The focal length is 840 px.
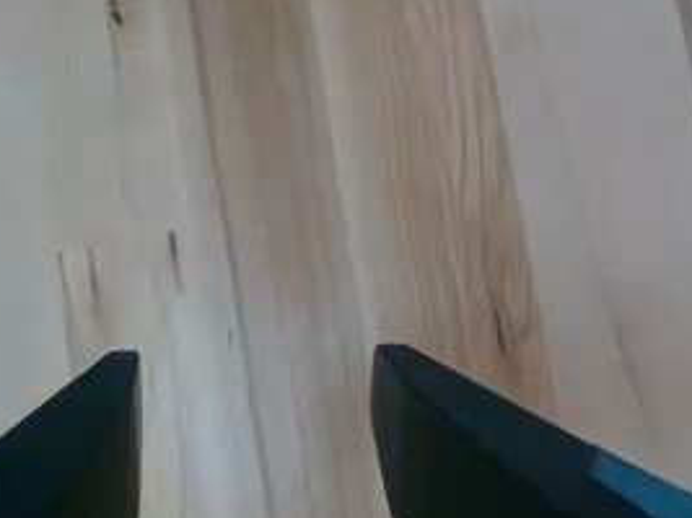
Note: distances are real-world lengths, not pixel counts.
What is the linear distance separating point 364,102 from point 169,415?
0.103m

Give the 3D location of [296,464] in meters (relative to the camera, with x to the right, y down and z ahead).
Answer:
(-0.014, 0.055, 0.229)

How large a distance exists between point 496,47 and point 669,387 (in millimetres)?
93

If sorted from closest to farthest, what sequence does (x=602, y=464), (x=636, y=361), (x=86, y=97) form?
(x=602, y=464) < (x=636, y=361) < (x=86, y=97)

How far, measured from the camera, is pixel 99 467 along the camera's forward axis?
0.074 metres

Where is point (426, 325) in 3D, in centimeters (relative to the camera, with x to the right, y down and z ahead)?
(1.9, 1.7, 22.6)

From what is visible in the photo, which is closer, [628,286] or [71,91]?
[628,286]

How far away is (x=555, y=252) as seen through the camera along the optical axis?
22.2 centimetres

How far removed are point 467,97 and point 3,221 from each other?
141 millimetres

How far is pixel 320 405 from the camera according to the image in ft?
0.752

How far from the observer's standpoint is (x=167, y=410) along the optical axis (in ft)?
0.774

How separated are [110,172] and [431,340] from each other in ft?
0.341

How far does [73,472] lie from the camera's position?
0.068m

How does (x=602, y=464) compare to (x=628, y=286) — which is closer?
(x=602, y=464)

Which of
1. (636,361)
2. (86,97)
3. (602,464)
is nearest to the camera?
(602,464)

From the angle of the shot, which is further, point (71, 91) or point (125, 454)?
point (71, 91)

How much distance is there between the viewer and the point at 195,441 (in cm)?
23.4

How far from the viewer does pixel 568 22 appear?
0.225 meters

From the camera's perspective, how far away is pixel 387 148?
230mm

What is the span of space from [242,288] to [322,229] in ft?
0.091

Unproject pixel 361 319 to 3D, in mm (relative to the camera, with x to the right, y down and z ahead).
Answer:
(3, 16, 229)

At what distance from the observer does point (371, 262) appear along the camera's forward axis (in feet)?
0.752

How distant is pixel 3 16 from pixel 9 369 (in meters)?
0.113
